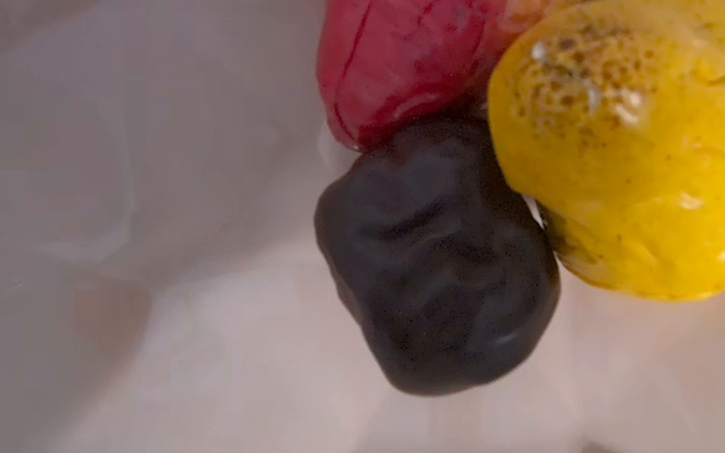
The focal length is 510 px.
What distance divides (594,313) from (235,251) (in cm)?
10.5

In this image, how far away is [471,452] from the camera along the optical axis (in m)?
0.143

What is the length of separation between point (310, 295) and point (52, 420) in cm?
6.2

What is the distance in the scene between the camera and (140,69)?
140mm

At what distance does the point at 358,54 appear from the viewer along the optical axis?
0.360 ft

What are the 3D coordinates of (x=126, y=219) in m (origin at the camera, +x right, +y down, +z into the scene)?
(-0.056, -0.001, 0.144)

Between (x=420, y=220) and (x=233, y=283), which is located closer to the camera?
(x=420, y=220)

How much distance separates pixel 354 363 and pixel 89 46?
97mm

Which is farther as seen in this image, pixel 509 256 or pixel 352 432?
pixel 352 432

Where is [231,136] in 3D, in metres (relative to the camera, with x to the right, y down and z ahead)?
(-0.033, -0.022, 0.148)

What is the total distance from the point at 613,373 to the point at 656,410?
0.60 inches

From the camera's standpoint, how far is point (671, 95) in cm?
8.1

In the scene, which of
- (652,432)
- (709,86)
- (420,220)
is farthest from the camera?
(652,432)

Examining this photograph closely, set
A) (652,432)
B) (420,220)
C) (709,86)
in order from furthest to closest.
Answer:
(652,432) → (420,220) → (709,86)

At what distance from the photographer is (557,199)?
9.5 centimetres

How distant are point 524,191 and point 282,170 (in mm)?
75

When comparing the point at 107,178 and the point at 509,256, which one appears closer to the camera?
the point at 509,256

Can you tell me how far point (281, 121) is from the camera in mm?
149

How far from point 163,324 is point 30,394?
0.029m

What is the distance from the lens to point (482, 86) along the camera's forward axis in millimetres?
108

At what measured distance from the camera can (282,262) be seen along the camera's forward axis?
155 mm

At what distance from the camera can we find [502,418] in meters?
0.145

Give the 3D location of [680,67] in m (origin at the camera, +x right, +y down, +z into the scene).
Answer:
(0.056, -0.027, 0.082)
